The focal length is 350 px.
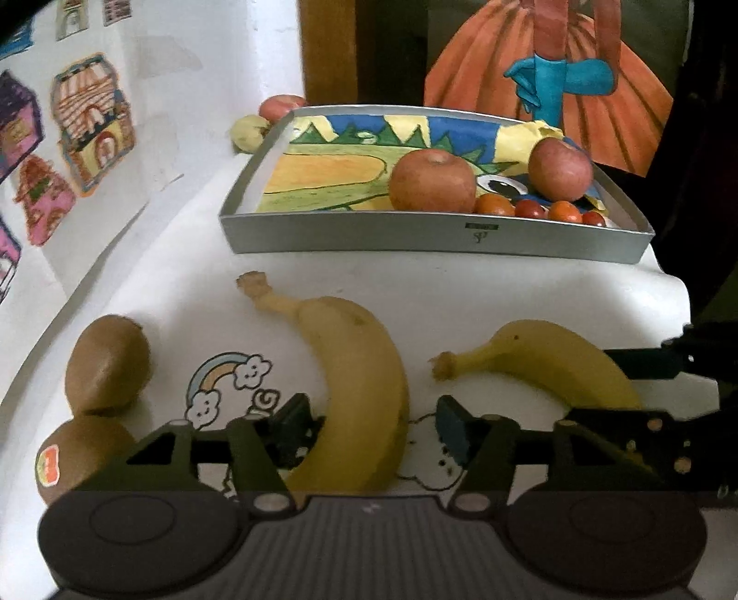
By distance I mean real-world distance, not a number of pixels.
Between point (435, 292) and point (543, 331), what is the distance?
75 mm

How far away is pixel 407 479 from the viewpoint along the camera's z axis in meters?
0.142

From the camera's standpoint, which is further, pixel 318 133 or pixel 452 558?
pixel 318 133

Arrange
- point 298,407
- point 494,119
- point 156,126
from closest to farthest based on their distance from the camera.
point 298,407, point 156,126, point 494,119

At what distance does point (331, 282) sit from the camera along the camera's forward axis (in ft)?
0.727

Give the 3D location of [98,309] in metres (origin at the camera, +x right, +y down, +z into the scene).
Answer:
(-0.215, -0.009, 0.204)

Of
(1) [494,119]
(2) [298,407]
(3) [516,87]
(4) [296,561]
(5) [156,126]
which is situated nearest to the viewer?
(4) [296,561]

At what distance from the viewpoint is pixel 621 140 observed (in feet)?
1.819

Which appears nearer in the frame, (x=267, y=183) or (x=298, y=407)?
(x=298, y=407)

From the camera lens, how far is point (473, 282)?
22.1cm

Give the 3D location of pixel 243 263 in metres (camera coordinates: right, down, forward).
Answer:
(-0.095, -0.042, 0.236)

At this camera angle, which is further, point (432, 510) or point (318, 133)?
point (318, 133)

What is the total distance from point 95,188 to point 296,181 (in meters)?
0.187

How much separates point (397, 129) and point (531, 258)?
0.254m

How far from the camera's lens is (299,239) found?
232mm

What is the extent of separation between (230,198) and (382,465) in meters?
0.218

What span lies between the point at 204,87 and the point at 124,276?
0.756 feet

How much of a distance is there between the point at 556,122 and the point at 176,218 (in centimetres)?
72.9

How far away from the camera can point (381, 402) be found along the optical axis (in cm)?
13.5

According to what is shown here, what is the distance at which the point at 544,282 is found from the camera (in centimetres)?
22.1

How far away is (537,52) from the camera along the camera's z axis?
0.456m

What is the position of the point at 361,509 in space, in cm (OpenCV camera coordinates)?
(-0.2, 3.5, 5.7)

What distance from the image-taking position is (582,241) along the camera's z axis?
0.220 m
